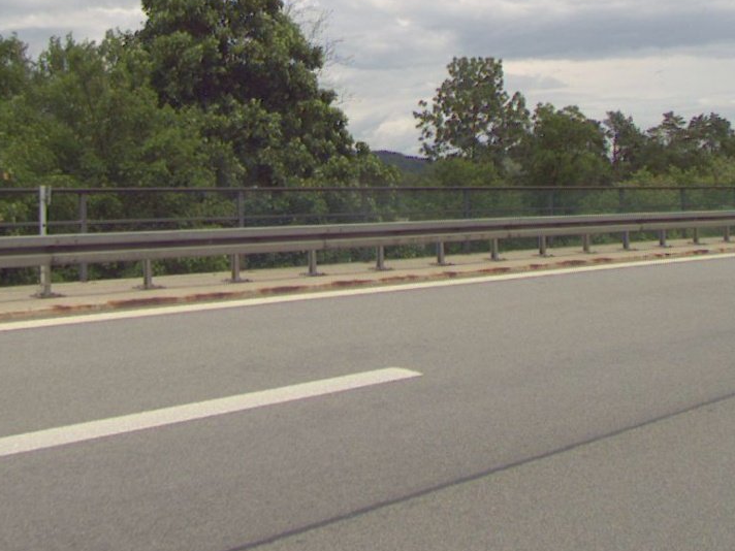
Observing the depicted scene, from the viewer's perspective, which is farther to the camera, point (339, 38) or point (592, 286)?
point (339, 38)

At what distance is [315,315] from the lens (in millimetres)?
10098

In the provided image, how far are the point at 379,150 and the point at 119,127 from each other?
11937 mm

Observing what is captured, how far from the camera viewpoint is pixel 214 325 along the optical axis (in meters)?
9.26

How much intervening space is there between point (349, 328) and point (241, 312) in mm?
1415

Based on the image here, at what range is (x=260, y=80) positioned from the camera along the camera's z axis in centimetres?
3062

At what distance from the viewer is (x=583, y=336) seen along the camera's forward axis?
9345mm

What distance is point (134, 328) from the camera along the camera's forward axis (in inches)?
351

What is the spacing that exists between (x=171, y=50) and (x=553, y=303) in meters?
20.0

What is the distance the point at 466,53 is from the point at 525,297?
2415 inches

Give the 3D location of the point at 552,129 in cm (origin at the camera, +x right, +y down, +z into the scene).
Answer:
(1260, -984, 7293)

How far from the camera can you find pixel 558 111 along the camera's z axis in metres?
70.9

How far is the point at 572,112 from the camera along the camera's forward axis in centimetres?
7215

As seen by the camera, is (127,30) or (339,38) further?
(339,38)

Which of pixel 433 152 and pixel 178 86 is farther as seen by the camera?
pixel 433 152

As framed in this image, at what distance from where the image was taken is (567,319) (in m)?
10.4

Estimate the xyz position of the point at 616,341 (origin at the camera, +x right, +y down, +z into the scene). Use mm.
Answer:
(2073, 512, 9187)

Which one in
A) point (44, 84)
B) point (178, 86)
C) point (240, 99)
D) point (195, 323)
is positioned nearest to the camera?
point (195, 323)

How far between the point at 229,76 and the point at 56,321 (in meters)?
22.7

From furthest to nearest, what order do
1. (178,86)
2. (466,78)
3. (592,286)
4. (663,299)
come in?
1. (466,78)
2. (178,86)
3. (592,286)
4. (663,299)

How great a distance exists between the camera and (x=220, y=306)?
10411 mm

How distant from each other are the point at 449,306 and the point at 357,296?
3.58ft

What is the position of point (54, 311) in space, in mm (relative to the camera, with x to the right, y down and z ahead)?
(-3031, 347, 9698)
